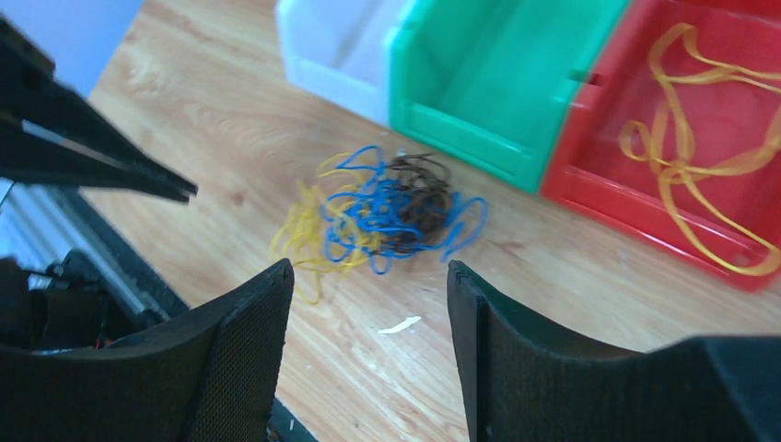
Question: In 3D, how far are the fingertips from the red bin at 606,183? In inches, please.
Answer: 6.1 in

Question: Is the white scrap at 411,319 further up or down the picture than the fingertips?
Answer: down

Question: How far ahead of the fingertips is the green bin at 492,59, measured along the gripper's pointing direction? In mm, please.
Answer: 221 mm

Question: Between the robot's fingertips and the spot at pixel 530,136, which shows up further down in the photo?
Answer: the robot's fingertips

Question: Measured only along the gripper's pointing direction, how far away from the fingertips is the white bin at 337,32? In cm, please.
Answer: 28.7 cm

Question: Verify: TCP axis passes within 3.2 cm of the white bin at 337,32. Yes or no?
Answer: no

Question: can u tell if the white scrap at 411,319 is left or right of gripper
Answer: right

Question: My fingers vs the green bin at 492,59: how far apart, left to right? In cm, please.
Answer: right 9.0 cm

